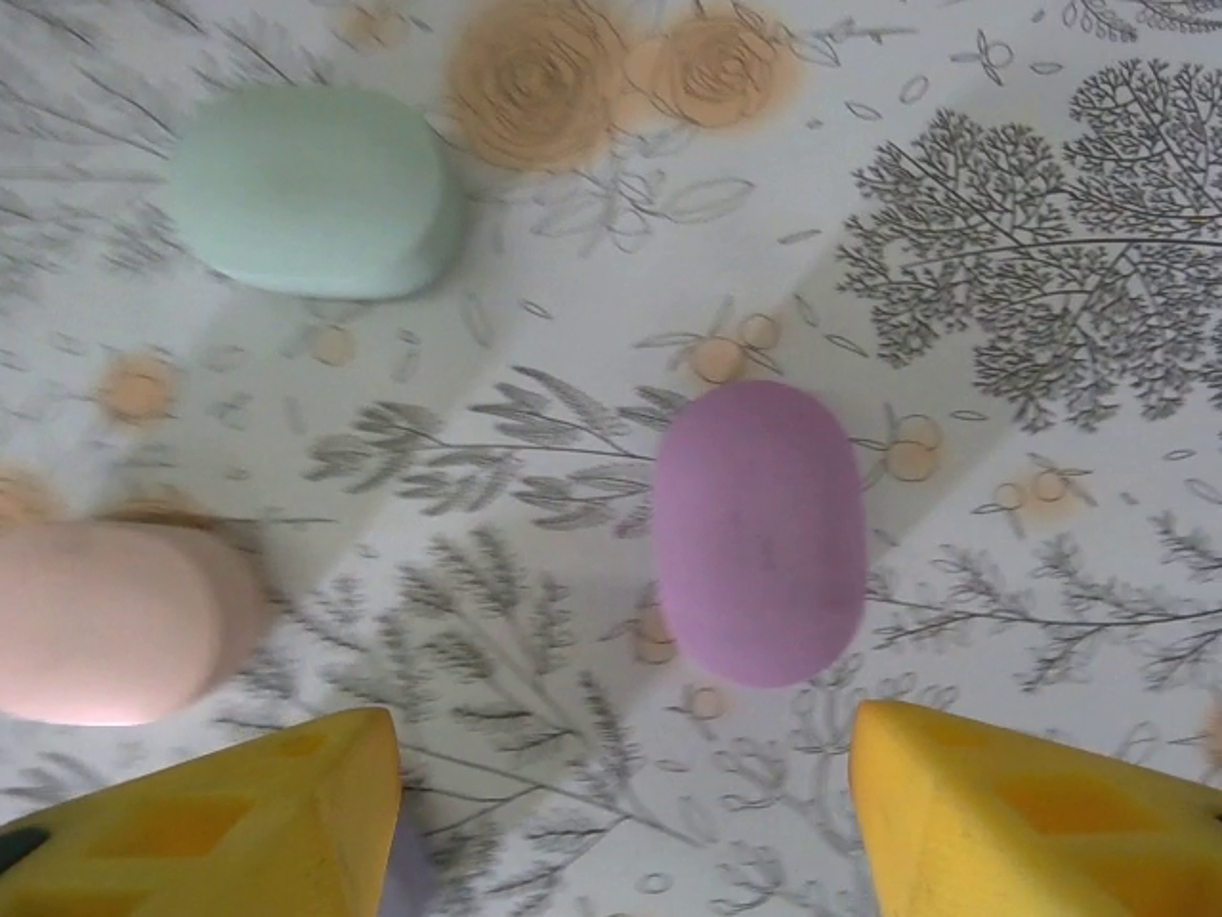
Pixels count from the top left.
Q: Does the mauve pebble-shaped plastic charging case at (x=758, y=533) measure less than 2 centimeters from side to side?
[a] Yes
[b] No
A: b
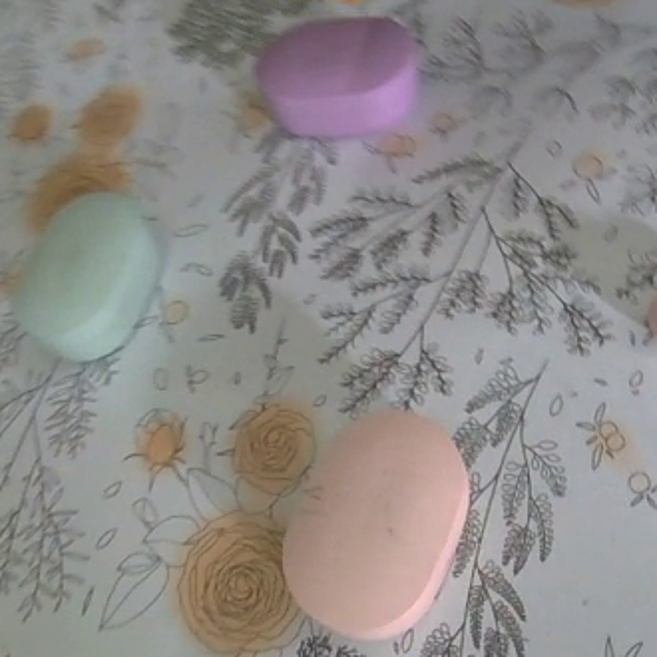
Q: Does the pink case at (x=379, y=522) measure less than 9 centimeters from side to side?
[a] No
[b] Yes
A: b
